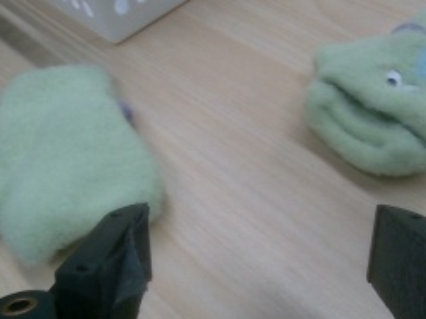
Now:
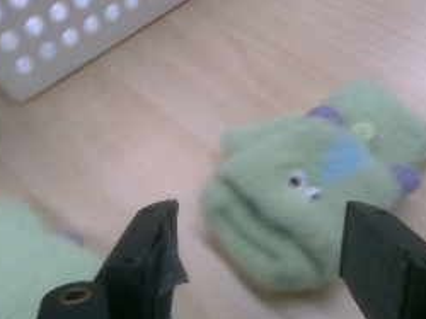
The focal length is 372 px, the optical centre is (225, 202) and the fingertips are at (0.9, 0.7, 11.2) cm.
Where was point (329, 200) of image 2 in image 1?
out of view
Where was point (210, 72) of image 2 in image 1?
[286, 14]
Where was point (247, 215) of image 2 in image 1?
[350, 111]
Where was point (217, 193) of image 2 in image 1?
[320, 92]
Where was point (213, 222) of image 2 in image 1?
[317, 120]
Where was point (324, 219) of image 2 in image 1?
out of view
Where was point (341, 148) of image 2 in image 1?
out of view
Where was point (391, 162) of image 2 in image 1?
out of view
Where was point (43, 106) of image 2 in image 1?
[133, 47]
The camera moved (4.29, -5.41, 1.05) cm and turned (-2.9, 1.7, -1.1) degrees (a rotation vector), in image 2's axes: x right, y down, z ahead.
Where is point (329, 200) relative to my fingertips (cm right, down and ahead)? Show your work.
Same point in image 1: out of view, so can't triangulate
Depth ≈ 15.0 cm
Right of the camera = (x − centre x) × depth ÷ focal length = (329 − 225) × 15.0 ÷ 372 = 4.2 cm
Down from the camera = (y − centre y) × depth ÷ focal length = (200 − 202) × 15.0 ÷ 372 = -0.1 cm
Offset = (right, down, depth) − fingertips = (4.2, -0.1, 15.0) − (0.9, 0.7, 11.2) = (3.3, -0.8, 3.8) cm
Between the fingers? no
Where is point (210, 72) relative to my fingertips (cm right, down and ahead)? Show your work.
Same point in image 1: (286, 14)
Lens distortion: small
Corrected for the turn = (286, 14) rotated by (2.9, -1.7, 1.1) degrees = (280, -8)
Shift in y = -8 − 72 = -80 px
Pixels from centre = -8 − 202 = -210 px
Depth = (focal length × move down − pixels from centre × move ahead) ÷ shift = (372 × (-5.41) − (-210) × 1.05) ÷ (-80) = (-2012.52 − (-220.5)) ÷ (-80) = -1792.02 ÷ (-80) = 22.4 cm
Right of the camera = (x − centre x) × depth ÷ focal length = (210 − 225) × 22.4 ÷ 372 = -0.9 cm
Down from the camera = (y − centre y) × depth ÷ focal length = (72 − 202) × 22.4 ÷ 372 = -7.8 cm
Offset = (right, down, depth) − fingertips = (-0.9, -7.8, 22.4) − (0.9, 0.7, 11.2) = (-1.8, -8.5, 11.2) cm
Between the fingers? no
